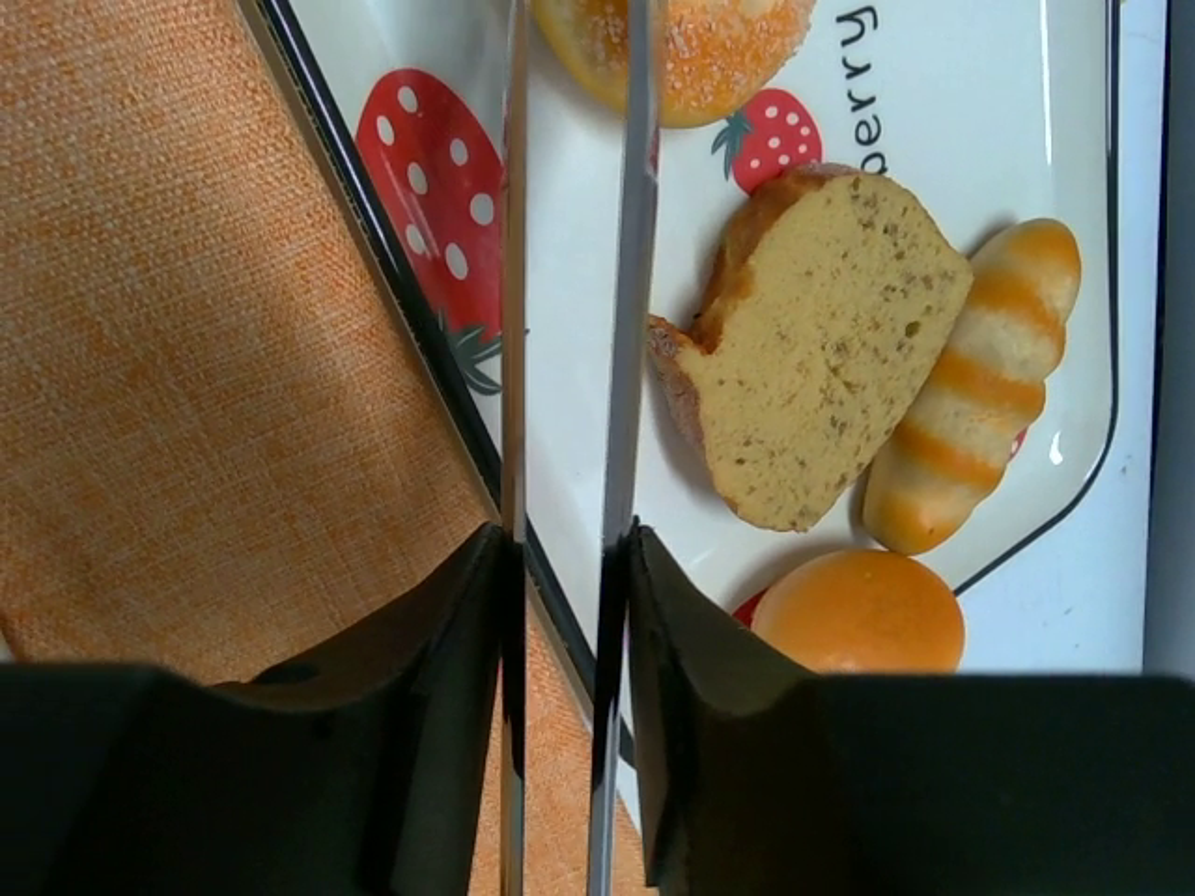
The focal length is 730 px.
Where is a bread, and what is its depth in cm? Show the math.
Pixel: (835, 290)
Endpoints: (704, 458), (916, 198)
Apparent size = √((916 - 704)² + (458 - 198)²) = 335 px
Physical size ≈ 10.3 cm
Depth = focal length × physical size / apparent size = 730 × 10.3 / 335 = 22.4 cm
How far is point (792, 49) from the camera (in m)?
0.18
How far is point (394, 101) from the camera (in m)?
0.17
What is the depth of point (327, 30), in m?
0.16
